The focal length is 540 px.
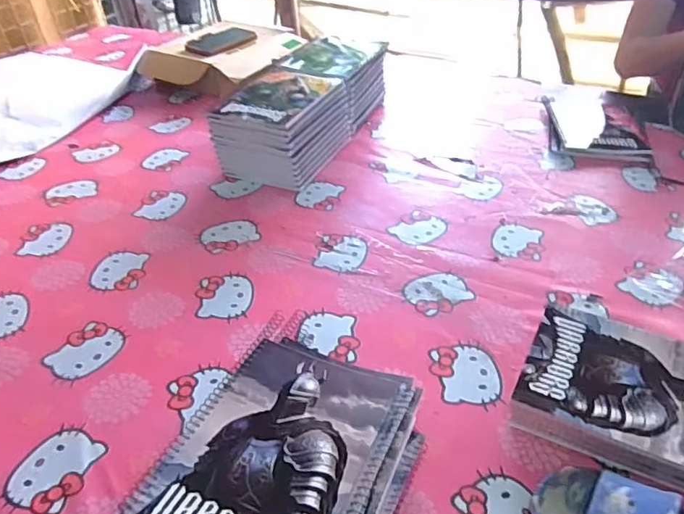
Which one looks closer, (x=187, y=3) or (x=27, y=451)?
(x=27, y=451)

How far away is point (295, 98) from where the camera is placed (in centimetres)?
89.1

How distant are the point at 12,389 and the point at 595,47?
1734mm

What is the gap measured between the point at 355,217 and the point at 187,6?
1.624m

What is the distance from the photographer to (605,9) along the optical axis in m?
1.552

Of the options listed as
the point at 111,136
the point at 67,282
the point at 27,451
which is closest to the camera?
the point at 27,451

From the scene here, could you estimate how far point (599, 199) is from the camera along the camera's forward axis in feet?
2.705

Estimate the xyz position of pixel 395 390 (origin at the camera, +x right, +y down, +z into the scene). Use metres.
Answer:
(0.048, 0.118, 0.474)

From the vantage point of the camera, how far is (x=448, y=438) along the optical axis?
51.6 cm

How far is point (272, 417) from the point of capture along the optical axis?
470 mm

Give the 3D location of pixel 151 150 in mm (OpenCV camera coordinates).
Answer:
(-355, -201, 1036)

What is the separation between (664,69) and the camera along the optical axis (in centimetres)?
109.5

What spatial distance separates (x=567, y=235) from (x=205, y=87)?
829mm

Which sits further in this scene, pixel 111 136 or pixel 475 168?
pixel 111 136

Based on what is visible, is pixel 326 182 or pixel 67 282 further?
pixel 326 182

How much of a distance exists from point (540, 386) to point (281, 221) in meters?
0.465

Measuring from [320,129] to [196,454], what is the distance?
0.600 m

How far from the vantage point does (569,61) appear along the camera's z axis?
1681mm

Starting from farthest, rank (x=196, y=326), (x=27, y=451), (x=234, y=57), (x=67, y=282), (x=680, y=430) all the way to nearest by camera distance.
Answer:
(x=234, y=57)
(x=67, y=282)
(x=196, y=326)
(x=27, y=451)
(x=680, y=430)

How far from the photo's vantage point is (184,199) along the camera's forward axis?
90.3cm

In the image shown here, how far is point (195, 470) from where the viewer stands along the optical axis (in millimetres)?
437

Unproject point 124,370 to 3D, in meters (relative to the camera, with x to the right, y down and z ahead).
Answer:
(-0.240, 0.126, 0.620)

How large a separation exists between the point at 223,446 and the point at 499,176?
640 mm
